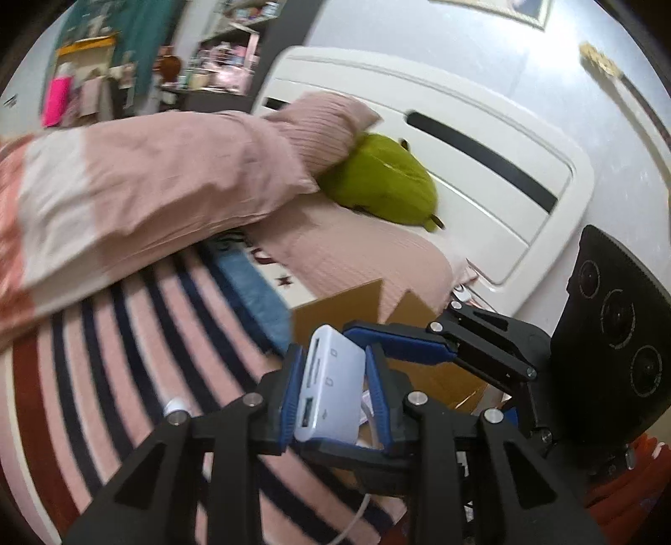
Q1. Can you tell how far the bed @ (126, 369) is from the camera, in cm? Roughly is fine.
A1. 25 centimeters from the camera.

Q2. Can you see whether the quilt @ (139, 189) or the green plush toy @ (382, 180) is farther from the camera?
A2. Farther: the green plush toy

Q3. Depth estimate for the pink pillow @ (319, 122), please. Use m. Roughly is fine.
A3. I'd estimate 0.48 meters.

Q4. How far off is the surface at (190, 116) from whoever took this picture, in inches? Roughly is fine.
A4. Close to 15 inches.

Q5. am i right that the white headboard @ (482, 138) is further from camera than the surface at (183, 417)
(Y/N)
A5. Y

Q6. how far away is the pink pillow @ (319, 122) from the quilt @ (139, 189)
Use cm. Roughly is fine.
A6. Estimated: 39 centimeters.

